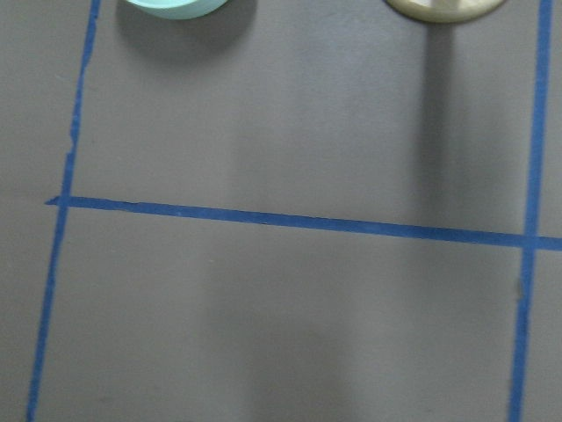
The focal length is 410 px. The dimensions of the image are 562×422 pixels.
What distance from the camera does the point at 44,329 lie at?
37.3cm

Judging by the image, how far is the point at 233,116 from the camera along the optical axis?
360 mm

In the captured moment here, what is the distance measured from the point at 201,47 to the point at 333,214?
192 mm

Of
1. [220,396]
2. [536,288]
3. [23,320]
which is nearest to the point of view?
[536,288]

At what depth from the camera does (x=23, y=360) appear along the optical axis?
1.226 ft

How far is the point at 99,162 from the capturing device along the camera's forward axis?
0.38 m

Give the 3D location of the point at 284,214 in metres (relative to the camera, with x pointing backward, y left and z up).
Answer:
(-0.346, -0.002, -0.004)

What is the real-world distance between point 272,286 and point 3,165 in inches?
11.25

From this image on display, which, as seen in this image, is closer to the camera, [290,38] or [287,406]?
[287,406]

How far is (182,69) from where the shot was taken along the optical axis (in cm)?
36.9

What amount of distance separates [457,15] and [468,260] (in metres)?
0.20

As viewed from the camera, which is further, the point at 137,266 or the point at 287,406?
the point at 137,266

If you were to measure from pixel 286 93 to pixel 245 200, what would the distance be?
99mm

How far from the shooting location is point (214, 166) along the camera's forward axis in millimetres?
359

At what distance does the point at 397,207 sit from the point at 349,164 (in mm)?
53

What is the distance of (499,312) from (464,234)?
66mm

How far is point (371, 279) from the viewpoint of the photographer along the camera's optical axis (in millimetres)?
332

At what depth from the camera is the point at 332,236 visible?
339 millimetres

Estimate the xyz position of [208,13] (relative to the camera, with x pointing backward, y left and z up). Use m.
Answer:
(-0.369, 0.067, 0.178)

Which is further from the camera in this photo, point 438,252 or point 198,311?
point 198,311

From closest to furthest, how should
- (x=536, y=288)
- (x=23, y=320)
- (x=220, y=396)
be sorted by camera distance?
(x=536, y=288), (x=220, y=396), (x=23, y=320)

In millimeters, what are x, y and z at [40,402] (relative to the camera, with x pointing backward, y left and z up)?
(-368, 220, -175)

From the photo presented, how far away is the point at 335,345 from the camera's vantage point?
332 millimetres
